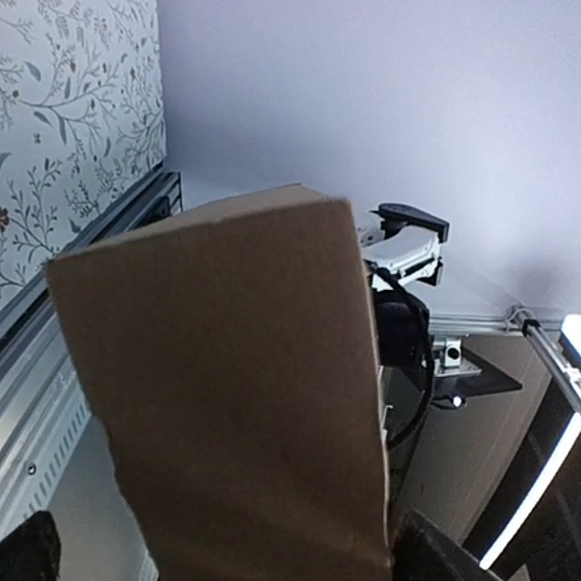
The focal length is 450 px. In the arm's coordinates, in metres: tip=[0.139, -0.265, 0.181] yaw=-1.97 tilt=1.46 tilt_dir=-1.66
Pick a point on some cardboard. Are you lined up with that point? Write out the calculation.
Cardboard: at (219, 328)
Spot straight below the gripper: left of the image
Offset right in the image ≈ -0.019 m, ignoring height (the point only appears right of the landing spot because of the viewpoint)
Offset up in the image ≈ 0.052 m
Image right, in the arm's axes = (cos(yaw), sin(yaw)) = (cos(-1.97), sin(-1.97)) = (-0.389, -0.921)
Image up, in the arm's axes = (-sin(yaw), cos(yaw)) = (0.921, -0.389)
Move = offset right · image right + offset up · image up = -0.019 · (-0.389, -0.921) + 0.052 · (0.921, -0.389) = (0.055, -0.003) m
New position = tip + move = (0.139, -0.265) + (0.055, -0.003) = (0.194, -0.268) m
Distance to move = √(0.055² + (-0.003)²) = 0.055 m
Lined up (within 0.02 m)? 0.055 ≥ 0.02, so no
